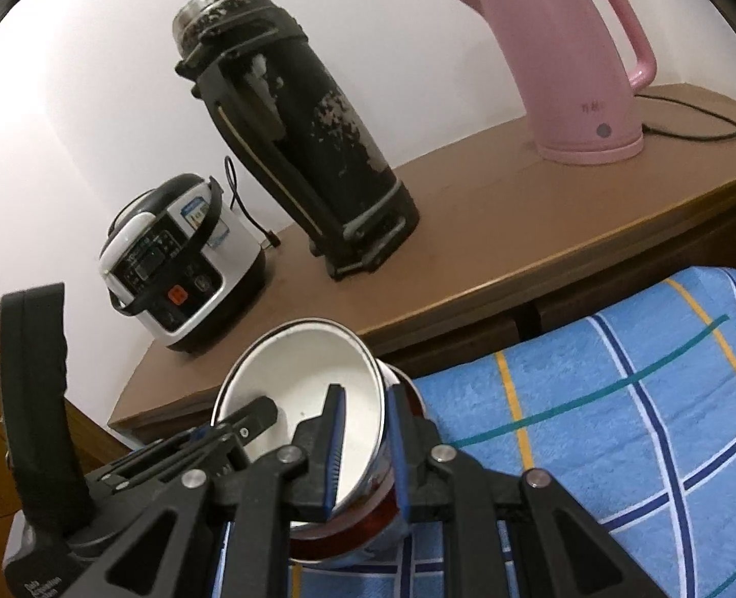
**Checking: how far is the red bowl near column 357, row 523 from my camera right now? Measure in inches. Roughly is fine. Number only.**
4

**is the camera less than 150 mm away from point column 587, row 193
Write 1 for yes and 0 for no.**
0

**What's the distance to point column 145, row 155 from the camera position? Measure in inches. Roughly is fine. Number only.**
20

